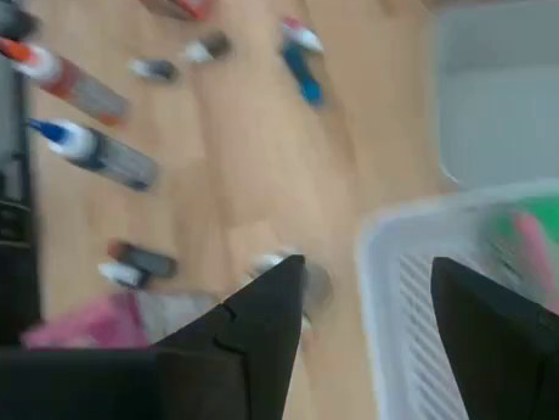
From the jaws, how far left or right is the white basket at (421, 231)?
right: 4.8 cm
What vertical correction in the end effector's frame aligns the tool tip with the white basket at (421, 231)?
down: 6.2 cm
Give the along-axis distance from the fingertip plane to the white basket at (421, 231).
roughly 16.0 cm
